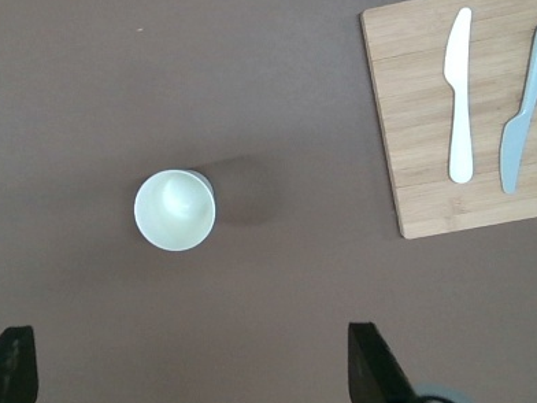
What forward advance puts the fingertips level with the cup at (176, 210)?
approx. 38.2 centimetres
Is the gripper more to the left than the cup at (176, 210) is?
no
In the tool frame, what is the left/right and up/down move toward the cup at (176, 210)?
left: 3.8 centimetres and down: 5.7 centimetres
